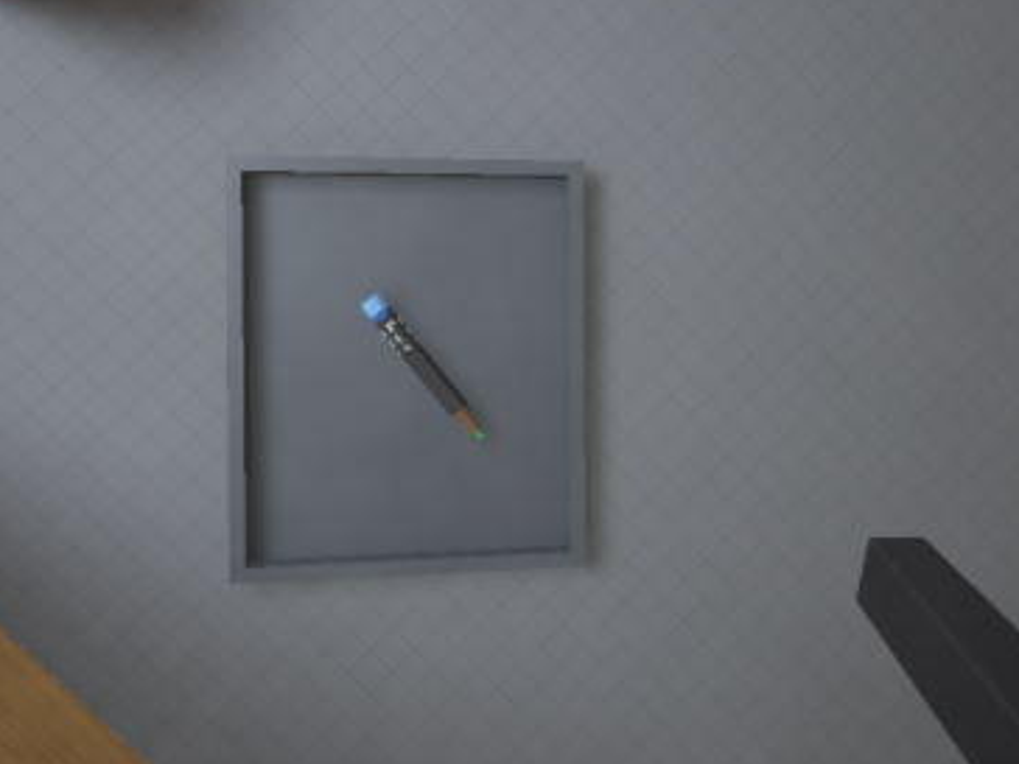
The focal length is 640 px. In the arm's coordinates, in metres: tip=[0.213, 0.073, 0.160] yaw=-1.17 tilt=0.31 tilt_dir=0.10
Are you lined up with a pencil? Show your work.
Pencil: at (421, 362)
Going straight down, the gripper lands at: (431, 358)
Offset right in the picture ~ -0.005 m
Offset up in the picture ~ -0.001 m
Picture right, in the arm's axes = (cos(yaw), sin(yaw)) = (cos(-1.17), sin(-1.17)) = (0.390, -0.921)
Picture up, in the arm's axes = (-sin(yaw), cos(yaw)) = (0.921, 0.390)
Move = offset right * picture right + offset up * picture up = -0.005 * (0.390, -0.921) + (-0.001) * (0.921, 0.390) = (-0.003, 0.004) m
Target = tip + move = (0.213, 0.073) + (-0.003, 0.004) = (0.210, 0.077) m
Distance to move = sqrt((-0.003)**2 + 0.004**2) = 0.005 m
Lined up (within 0.02 m)? 0.005 < 0.02, so yes
